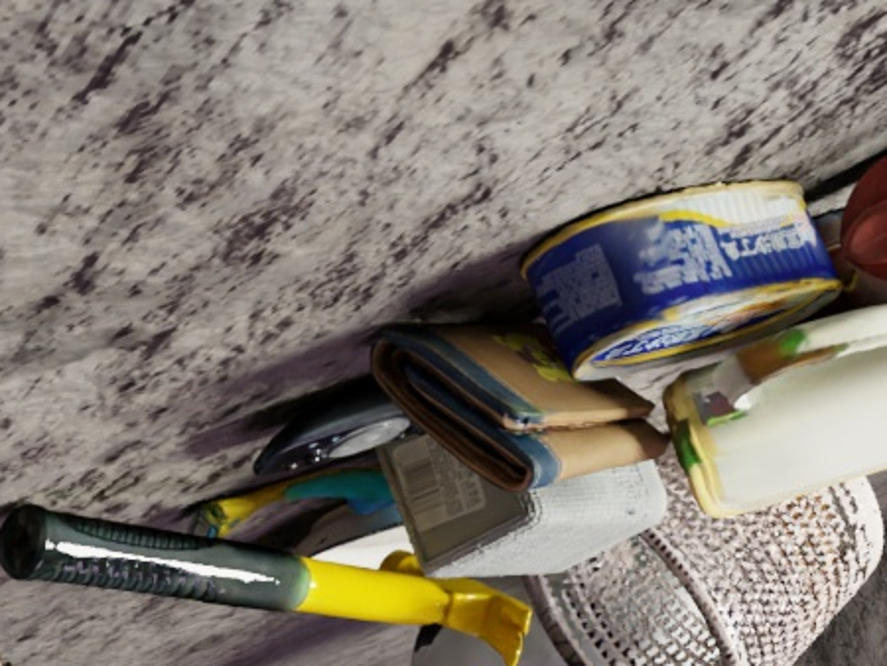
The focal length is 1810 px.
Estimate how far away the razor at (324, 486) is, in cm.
90.5
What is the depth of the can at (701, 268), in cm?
72.6
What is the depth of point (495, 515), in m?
0.85
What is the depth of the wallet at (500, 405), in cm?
73.9
